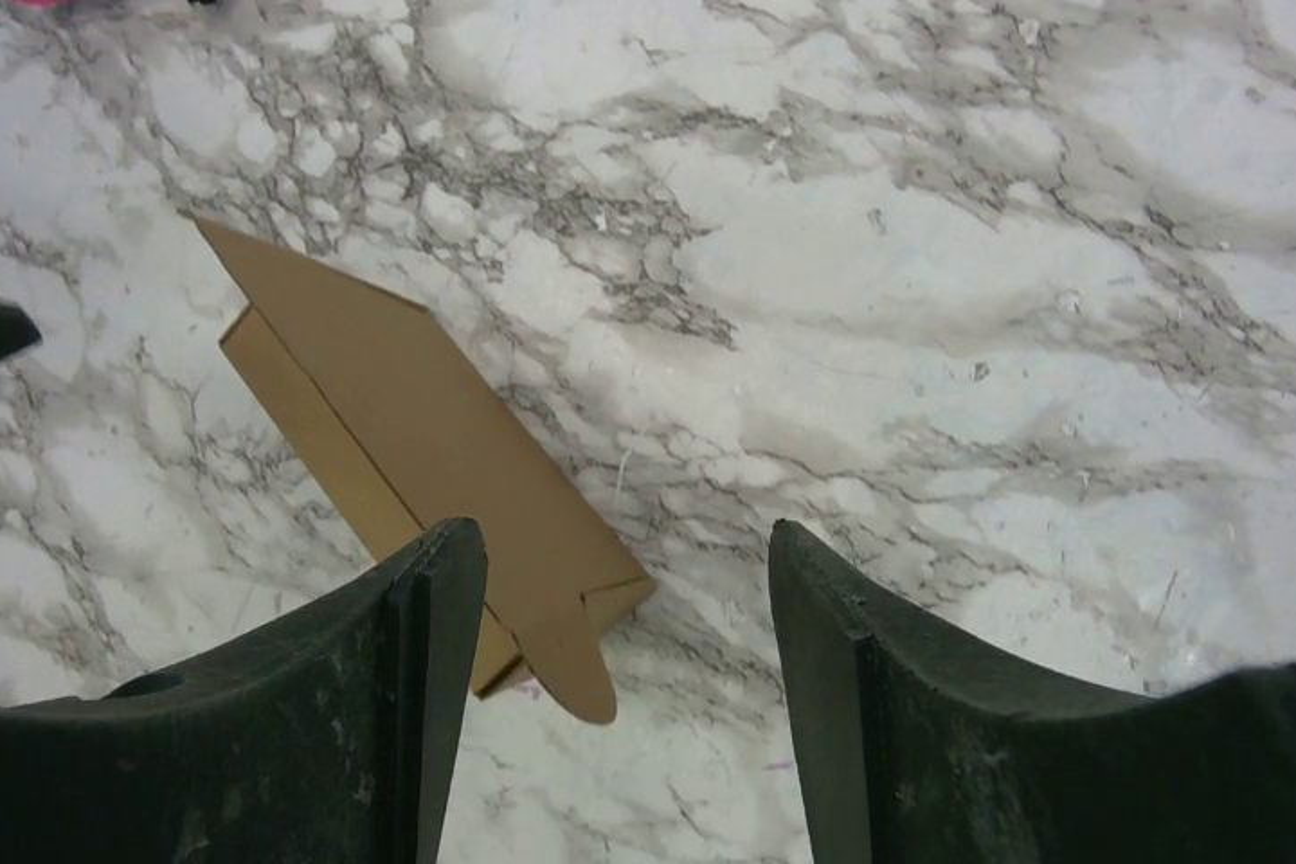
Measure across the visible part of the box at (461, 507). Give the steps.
Physical size ≈ 21.0 cm
Opposite edges: (247, 236), (614, 700)
Apparent size = √((614 − 247)² + (700 − 236)²) = 592 px
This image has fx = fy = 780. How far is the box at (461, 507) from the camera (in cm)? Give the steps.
Depth = focal length × physical size ÷ apparent size = 780 × 21.0 ÷ 592 = 27.7 cm
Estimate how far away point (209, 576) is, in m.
0.411
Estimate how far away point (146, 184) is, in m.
0.452
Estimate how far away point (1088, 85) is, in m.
0.326
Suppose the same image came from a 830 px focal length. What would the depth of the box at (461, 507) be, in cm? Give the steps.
Depth = focal length × physical size ÷ apparent size = 830 × 21.0 ÷ 592 = 29.4 cm
